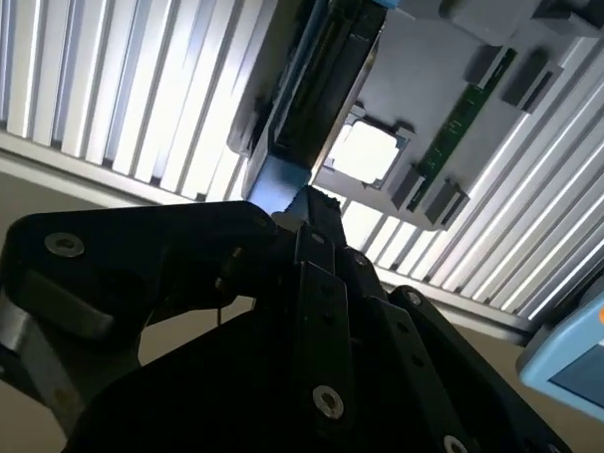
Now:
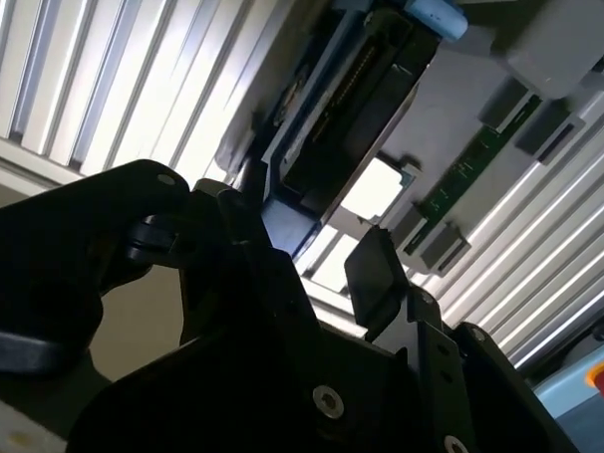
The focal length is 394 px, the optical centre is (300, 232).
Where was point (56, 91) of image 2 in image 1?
[85, 99]
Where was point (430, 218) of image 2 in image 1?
[428, 176]
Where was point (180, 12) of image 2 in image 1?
[184, 14]
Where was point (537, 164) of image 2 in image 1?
[527, 114]
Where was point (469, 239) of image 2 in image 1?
[470, 192]
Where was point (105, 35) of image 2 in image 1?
[121, 45]
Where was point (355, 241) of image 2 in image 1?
[364, 206]
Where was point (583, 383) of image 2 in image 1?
[598, 321]
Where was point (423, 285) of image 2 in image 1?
[432, 242]
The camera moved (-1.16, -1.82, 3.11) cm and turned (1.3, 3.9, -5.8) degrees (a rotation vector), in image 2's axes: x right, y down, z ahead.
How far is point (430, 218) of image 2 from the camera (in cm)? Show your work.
Same point in image 1: (428, 176)
Lens distortion: small
Corrected for the turn = (428, 176) rotated by (-1.3, -3.9, 5.8) degrees = (403, 198)
Parallax in x = 403 - 430 = -27 px
Pixels from centre = 403 - 300 = 103 px
Depth = (focal length * move right - pixels from centre * move ahead) / parallax = (394 * (-1.16) - 103 * 3.11) / (-27) = (-457.04 - 320.33) / (-27) = -777.37 / (-27) = 28.8 cm
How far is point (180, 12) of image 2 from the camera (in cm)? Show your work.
Same point in image 1: (184, 14)
Lens distortion: small
Corrected for the turn = (184, 14) rotated by (-1.3, -3.9, 5.8) degrees = (179, 9)
Parallax in y = 9 - 12 = -3 px, too small to triangulate
Estimated depth ~ 23.8 cm
